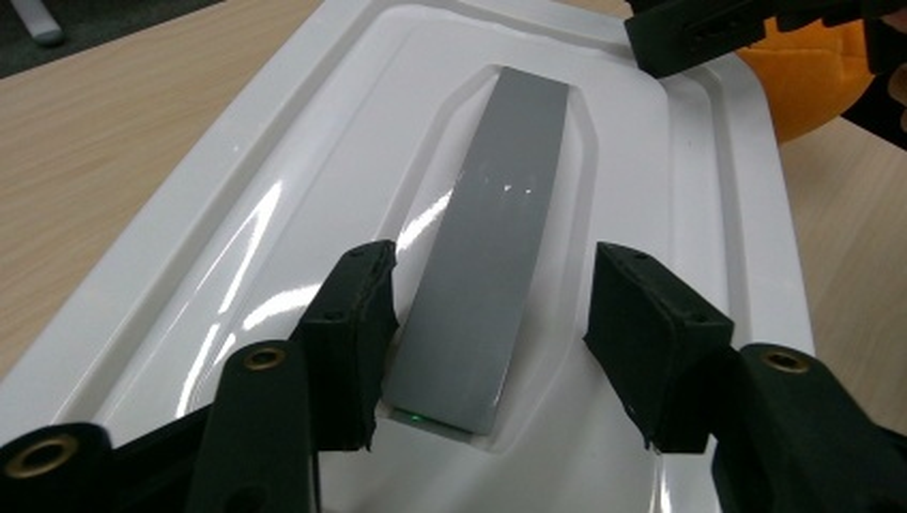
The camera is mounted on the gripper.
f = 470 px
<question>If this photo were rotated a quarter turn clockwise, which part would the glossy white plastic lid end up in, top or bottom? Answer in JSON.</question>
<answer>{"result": "top"}</answer>
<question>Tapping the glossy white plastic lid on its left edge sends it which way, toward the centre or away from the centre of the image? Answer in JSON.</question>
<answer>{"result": "toward the centre"}</answer>
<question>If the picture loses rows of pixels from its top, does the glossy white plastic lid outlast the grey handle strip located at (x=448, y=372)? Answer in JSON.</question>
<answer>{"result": "no"}</answer>
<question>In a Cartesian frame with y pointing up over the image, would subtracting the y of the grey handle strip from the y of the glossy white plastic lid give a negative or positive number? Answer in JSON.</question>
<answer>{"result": "positive"}</answer>
